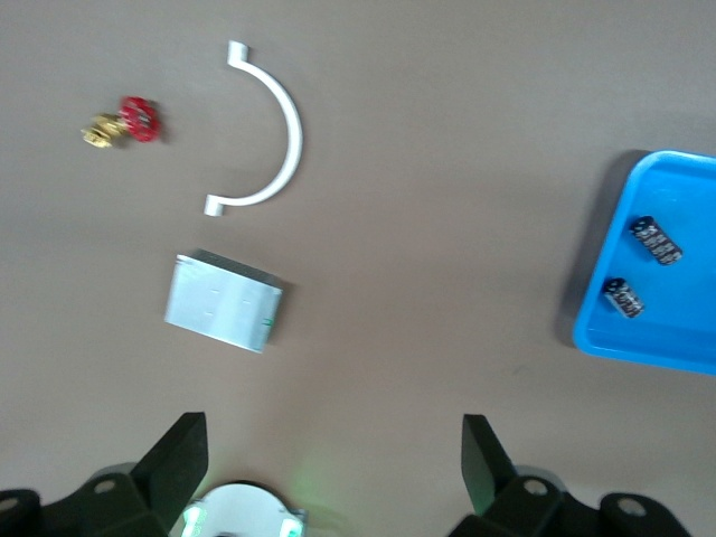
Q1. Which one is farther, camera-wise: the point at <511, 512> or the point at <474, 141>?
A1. point at <474, 141>

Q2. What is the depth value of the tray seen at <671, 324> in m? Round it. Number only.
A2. 0.58

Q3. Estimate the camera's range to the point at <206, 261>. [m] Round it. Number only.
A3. 0.54

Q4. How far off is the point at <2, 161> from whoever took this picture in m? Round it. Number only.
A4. 0.54

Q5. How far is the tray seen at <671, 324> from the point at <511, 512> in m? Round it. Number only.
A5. 0.62

